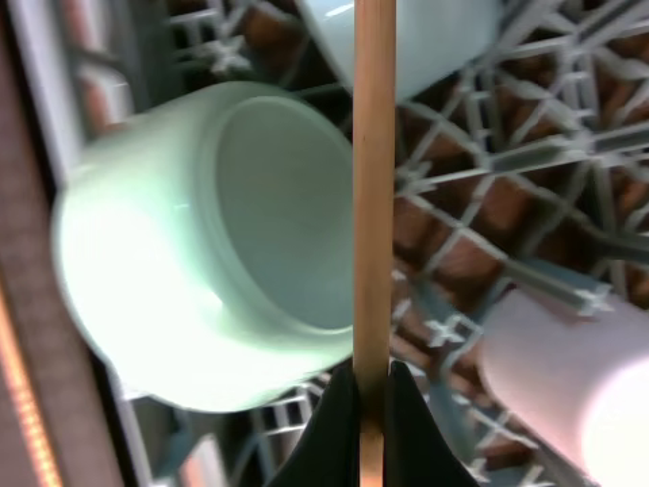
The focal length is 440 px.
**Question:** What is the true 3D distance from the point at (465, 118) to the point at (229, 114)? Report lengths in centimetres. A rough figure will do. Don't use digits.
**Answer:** Thirteen centimetres.

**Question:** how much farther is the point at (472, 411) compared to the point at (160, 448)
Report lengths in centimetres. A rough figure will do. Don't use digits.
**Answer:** Seven centimetres.

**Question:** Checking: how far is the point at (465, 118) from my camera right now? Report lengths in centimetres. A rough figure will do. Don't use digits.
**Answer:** Twenty-two centimetres.

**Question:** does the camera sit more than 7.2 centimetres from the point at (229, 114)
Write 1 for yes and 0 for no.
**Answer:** 1

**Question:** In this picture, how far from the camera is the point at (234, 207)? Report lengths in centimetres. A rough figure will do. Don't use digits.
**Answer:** Twelve centimetres.

